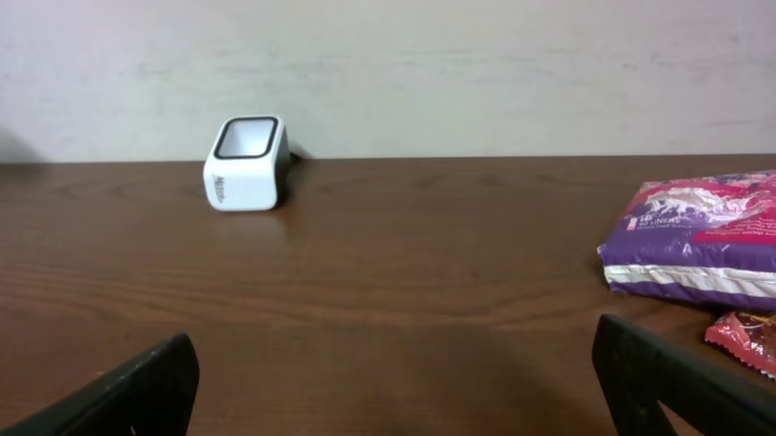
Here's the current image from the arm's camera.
Q1. How long is a straight line from the fingertips to the small red packet @ (741, 336) in inches? Return JSON.
A1. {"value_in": 12.4}

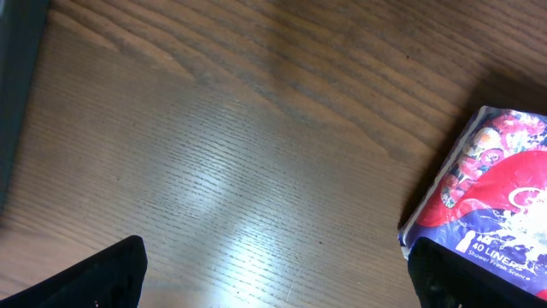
Q2. How long is a straight line from the fingertips to the package @ (491, 185) in inches? Return JSON.
A2. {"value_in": 6.2}

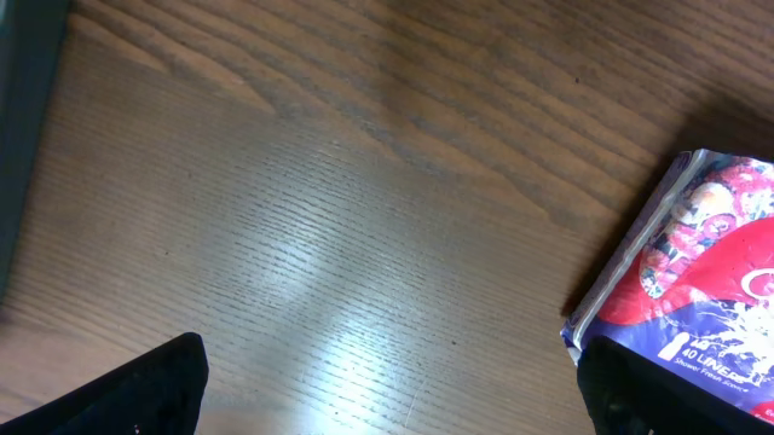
Q3. How long is a straight line from the fingertips to the packet @ (714, 266) in inches? Return JSON.
A3. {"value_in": 6.4}

